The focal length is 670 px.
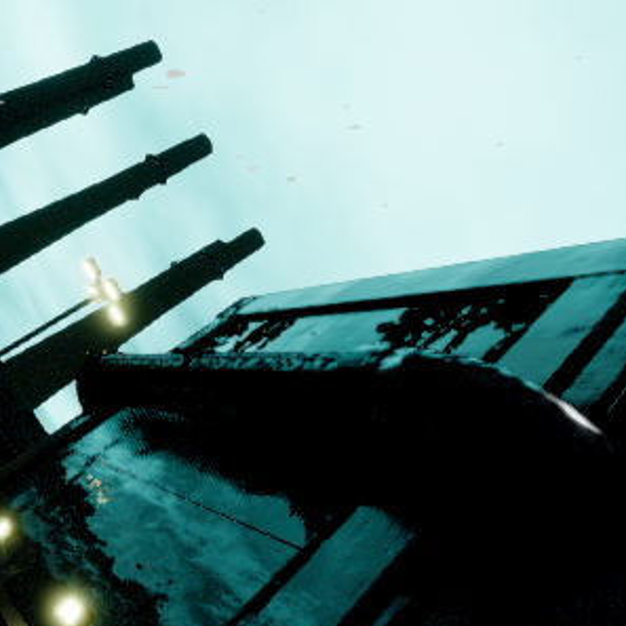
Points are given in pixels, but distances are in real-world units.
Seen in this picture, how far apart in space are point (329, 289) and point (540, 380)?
25.8 ft

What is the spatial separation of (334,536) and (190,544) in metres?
2.46

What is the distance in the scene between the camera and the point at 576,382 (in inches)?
287

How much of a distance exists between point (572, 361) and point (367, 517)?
2.77 meters

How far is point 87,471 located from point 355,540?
783 centimetres

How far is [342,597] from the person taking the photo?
5797mm

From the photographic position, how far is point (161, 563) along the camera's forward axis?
8268 millimetres

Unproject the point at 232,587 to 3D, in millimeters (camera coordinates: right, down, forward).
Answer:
(-808, 2739, 7110)

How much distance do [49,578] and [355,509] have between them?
4.86 metres

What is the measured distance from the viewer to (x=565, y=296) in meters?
8.74

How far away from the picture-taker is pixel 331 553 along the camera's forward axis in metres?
6.40

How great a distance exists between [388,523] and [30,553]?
6.73 meters

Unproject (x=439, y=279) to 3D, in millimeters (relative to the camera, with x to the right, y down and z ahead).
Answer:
(2200, -628, 11702)

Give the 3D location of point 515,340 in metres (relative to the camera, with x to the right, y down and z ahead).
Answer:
(2.52, 0.31, 8.48)

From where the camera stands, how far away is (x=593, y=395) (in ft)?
22.7

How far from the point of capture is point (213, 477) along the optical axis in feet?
31.8

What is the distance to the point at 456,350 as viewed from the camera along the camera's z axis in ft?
31.0

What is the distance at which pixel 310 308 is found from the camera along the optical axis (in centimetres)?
1440
